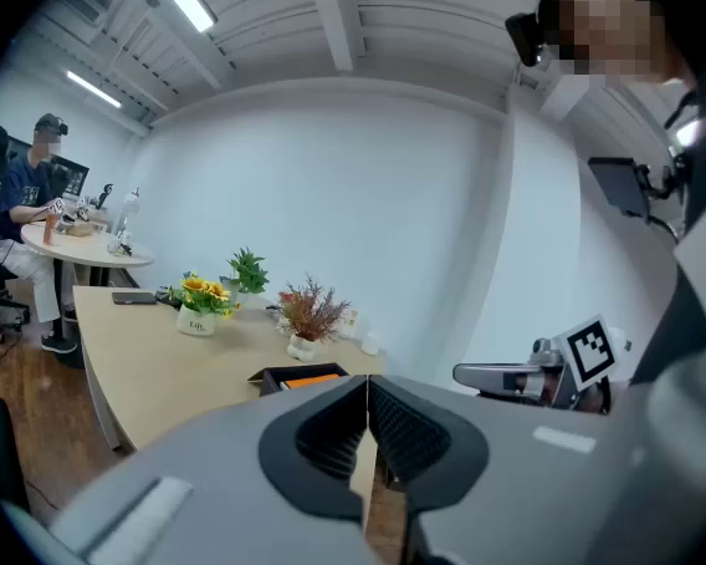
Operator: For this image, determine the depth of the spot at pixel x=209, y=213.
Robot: 140.2 cm
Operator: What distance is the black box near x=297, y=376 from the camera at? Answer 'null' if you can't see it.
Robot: 40.2 cm
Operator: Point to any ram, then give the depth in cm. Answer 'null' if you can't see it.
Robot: null
